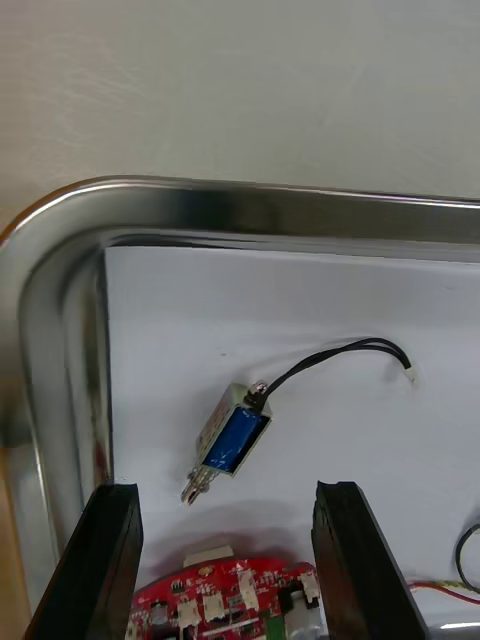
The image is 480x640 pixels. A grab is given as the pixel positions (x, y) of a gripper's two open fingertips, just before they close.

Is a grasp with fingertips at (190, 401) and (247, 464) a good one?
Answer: Yes

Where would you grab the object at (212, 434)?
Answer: [[190, 391], [274, 445]]

